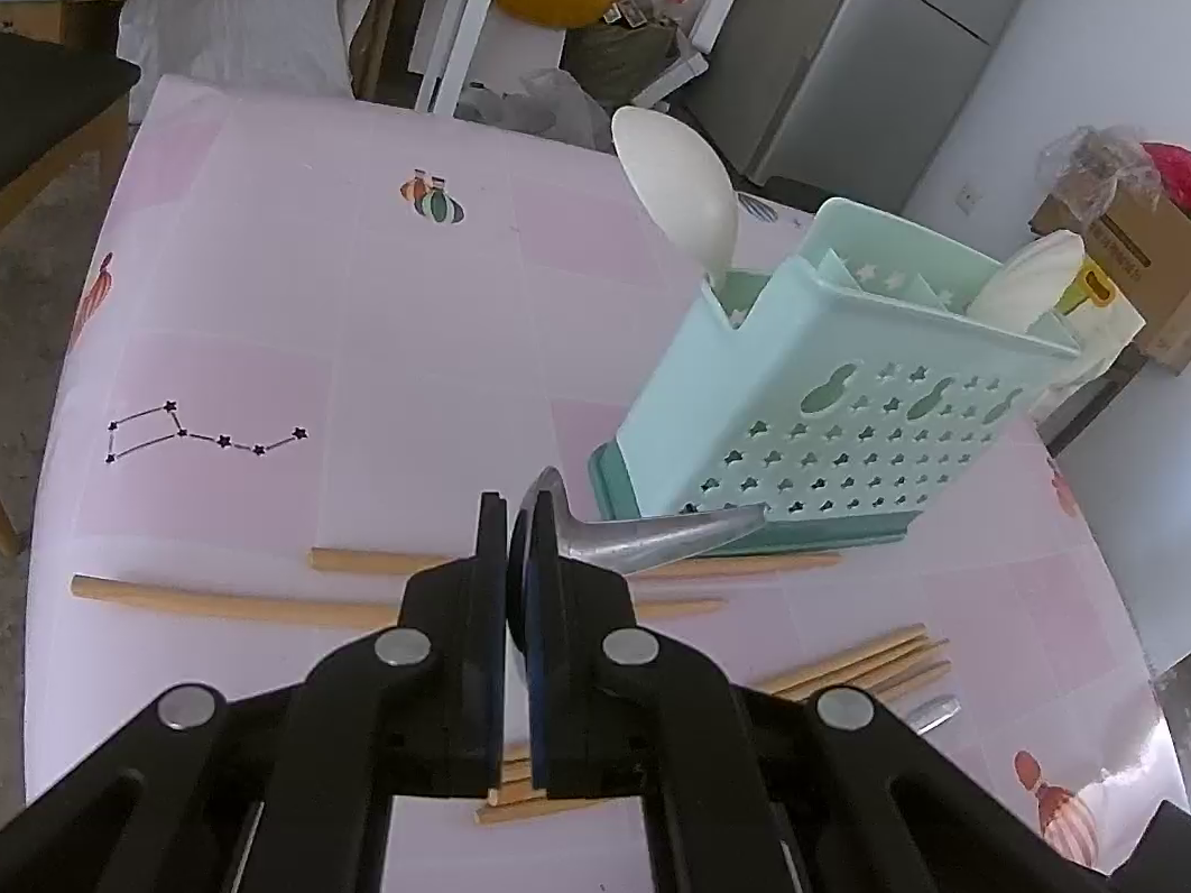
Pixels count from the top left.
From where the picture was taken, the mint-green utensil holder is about 8.1 inches away.
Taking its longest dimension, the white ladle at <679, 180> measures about 2.3 inches.
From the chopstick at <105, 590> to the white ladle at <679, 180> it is 8.9 inches.
